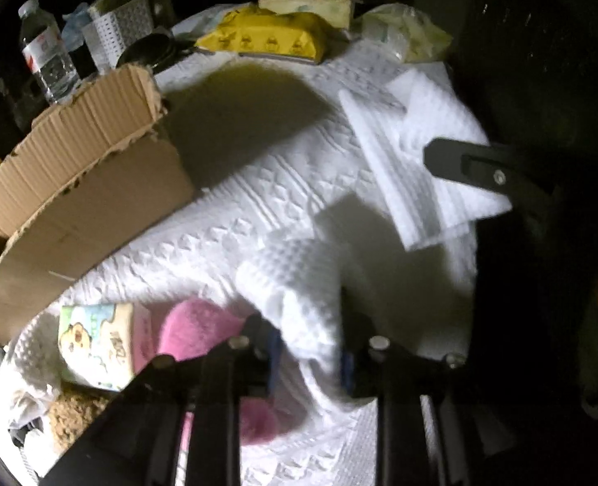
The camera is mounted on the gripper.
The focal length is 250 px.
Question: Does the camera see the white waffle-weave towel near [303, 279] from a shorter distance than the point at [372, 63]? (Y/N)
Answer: Y.

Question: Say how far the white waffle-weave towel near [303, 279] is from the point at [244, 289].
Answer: Roughly 2.5 centimeters.

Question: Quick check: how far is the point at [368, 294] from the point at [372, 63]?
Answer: Roughly 27.3 centimeters.

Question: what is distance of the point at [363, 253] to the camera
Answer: Roughly 14.1 centimeters.

